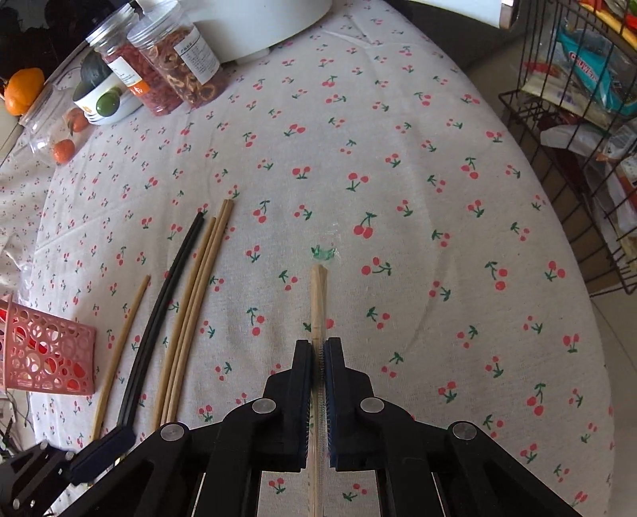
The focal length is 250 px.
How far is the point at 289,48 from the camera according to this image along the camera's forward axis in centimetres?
26.2

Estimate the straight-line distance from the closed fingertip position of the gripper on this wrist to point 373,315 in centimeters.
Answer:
4.7

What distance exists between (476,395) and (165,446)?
0.487ft

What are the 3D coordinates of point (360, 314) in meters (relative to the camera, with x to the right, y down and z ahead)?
(0.024, 0.027, 0.166)

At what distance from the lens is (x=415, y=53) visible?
0.221m

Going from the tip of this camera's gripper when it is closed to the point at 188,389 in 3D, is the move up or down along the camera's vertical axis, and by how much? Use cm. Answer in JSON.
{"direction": "down", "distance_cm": 4.7}

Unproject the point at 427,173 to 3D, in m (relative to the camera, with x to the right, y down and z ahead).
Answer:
(0.073, -0.063, 0.182)

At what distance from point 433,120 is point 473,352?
0.168 meters

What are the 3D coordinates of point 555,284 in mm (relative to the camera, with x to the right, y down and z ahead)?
(144, 10, 136)

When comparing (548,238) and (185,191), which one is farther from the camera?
(185,191)

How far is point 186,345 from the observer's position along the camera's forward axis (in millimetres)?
183

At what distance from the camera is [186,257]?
207mm

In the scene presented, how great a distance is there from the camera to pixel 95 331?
0.213 m

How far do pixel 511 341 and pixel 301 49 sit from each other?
1.085 ft

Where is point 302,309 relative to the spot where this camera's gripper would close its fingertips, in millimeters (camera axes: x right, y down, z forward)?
(-12, -11, 46)

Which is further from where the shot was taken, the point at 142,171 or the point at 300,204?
the point at 142,171

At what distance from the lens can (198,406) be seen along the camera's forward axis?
0.559 ft

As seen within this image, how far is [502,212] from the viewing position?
160mm

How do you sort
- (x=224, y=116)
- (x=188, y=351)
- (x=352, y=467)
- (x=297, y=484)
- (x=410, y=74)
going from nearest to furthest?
(x=352, y=467)
(x=297, y=484)
(x=188, y=351)
(x=410, y=74)
(x=224, y=116)

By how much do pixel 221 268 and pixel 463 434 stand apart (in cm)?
17.8

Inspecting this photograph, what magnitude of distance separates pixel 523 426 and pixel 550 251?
10.8 cm

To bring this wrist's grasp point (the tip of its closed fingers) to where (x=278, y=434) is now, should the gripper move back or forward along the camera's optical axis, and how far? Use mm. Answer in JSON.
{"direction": "back", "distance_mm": 57}

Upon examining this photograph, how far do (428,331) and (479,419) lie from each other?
0.061 m

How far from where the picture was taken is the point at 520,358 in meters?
0.132

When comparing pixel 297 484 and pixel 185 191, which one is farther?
pixel 185 191

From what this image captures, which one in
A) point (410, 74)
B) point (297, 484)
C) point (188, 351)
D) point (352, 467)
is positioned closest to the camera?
point (352, 467)

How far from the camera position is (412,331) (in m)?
0.155
